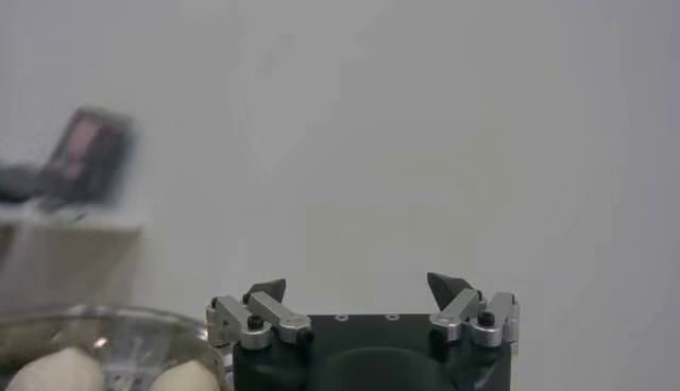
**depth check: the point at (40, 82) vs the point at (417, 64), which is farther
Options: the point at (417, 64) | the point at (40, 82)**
the point at (40, 82)

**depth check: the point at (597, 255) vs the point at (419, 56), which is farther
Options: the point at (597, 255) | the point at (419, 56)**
the point at (419, 56)

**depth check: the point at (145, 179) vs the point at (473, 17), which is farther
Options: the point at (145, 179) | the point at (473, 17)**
the point at (145, 179)

